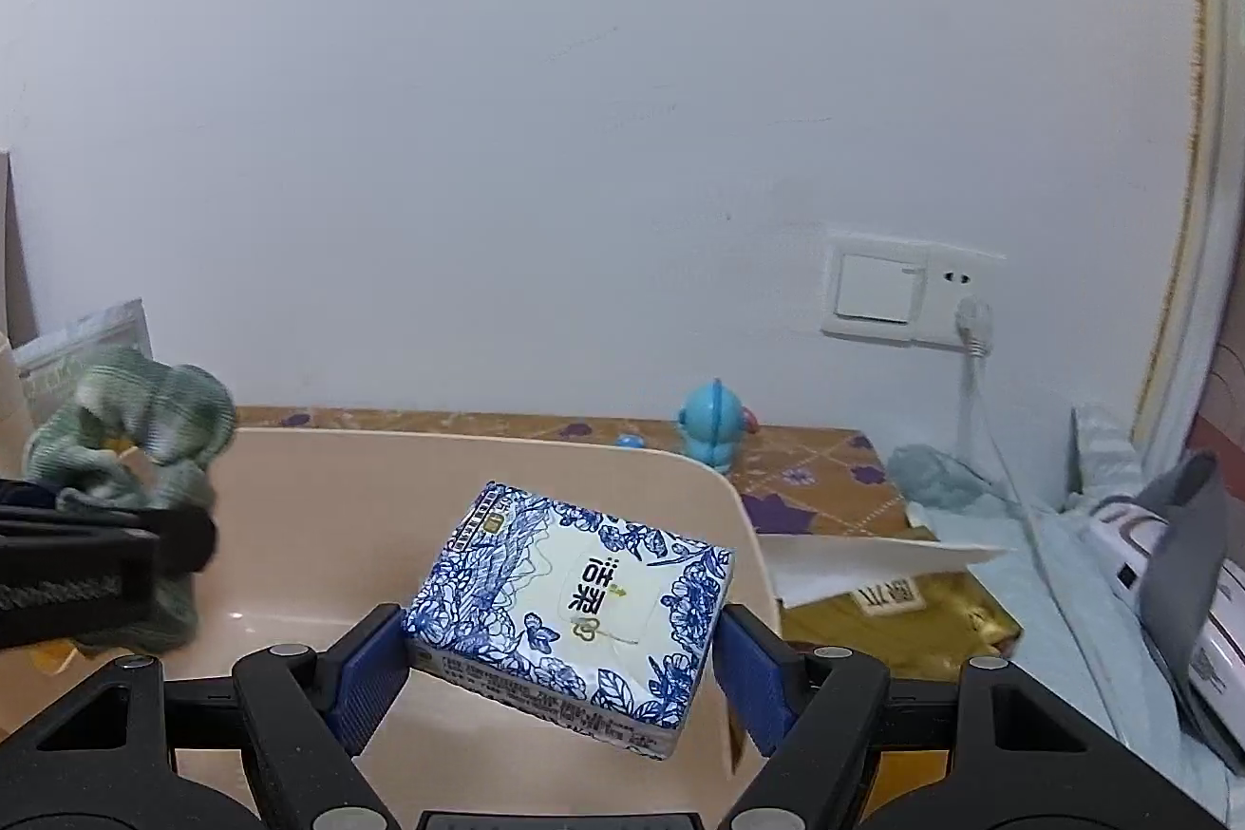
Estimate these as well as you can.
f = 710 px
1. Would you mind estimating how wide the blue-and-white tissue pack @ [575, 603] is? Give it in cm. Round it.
6
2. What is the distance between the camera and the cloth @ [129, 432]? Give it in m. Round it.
0.17
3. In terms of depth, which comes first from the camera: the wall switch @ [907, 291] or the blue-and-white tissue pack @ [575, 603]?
blue-and-white tissue pack
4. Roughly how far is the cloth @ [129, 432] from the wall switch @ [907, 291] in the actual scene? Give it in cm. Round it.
57
